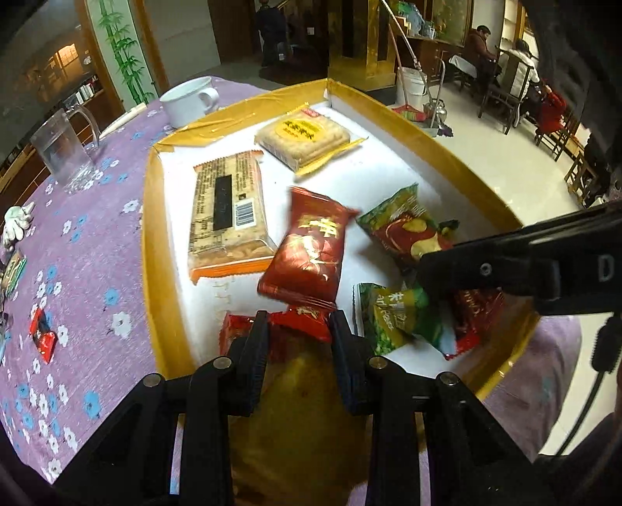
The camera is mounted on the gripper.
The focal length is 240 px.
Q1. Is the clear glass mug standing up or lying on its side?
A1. Standing upright

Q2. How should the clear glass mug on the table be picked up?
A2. Gently, by its handle

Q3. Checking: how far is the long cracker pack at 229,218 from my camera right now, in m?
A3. 0.165 m

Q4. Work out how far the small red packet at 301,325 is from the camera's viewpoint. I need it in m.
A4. 0.108 m

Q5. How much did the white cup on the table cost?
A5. Can't tell from the photo

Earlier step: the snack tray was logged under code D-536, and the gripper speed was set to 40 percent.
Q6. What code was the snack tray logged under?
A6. D-536

